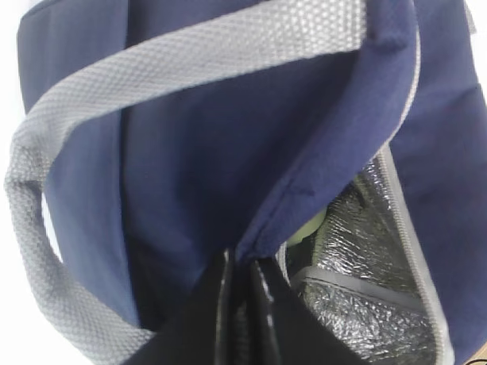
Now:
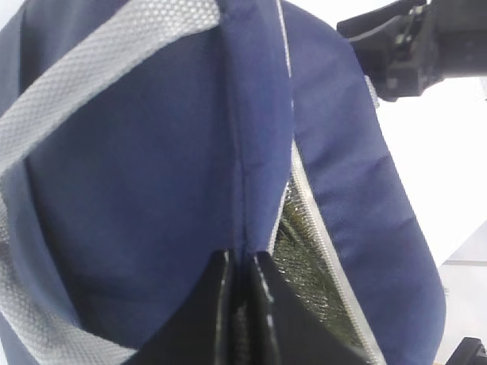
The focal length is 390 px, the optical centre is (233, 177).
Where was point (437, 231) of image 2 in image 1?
out of view
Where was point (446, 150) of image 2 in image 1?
out of view
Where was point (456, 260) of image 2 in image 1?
out of view
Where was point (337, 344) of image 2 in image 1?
on the gripper
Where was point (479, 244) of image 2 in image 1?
out of view
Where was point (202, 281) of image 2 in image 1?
on the gripper
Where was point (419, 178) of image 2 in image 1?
out of view
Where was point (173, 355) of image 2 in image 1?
on the gripper
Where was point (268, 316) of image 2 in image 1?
on the gripper
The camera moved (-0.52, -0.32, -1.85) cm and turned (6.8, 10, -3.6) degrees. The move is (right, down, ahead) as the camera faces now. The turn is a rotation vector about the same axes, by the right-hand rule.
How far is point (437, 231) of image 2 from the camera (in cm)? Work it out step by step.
Same point in image 1: out of view, so can't triangulate
Depth ≈ 61.6 cm
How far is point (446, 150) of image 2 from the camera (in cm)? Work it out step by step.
Same point in image 1: out of view, so can't triangulate
Depth ≈ 67.2 cm
